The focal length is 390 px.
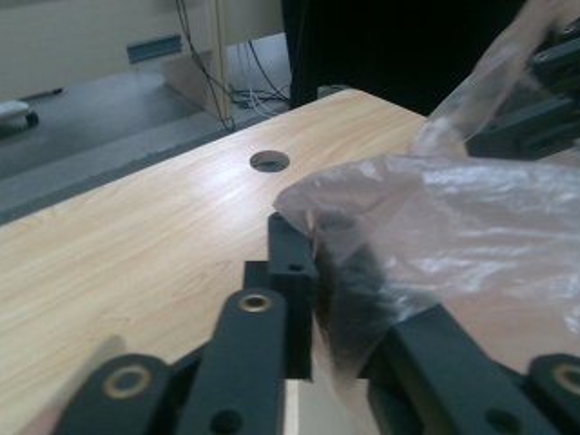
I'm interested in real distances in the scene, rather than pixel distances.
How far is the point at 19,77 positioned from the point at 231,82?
35.01 inches

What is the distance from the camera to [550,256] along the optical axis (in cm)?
8.8

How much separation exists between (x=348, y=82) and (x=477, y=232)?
4.726ft

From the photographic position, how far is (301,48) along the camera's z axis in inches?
55.38

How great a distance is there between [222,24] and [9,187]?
101.1 centimetres

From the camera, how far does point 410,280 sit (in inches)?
3.09

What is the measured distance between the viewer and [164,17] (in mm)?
1395

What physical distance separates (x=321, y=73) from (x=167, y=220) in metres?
1.208

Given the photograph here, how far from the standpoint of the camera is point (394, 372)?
6.9 centimetres

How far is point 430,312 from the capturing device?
0.072 metres

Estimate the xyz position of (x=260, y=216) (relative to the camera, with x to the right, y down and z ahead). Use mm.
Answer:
(-32, -1, 406)

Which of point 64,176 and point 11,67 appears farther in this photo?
point 64,176

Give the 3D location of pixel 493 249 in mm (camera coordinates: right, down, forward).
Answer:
(44, 7, 87)

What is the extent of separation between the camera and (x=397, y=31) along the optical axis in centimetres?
117.0

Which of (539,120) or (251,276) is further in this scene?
(539,120)

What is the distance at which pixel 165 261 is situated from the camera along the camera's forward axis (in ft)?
1.164

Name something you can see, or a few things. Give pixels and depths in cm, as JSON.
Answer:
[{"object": "bag", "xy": [499, 225], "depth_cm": 8.9}]

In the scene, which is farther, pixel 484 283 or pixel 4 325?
pixel 4 325
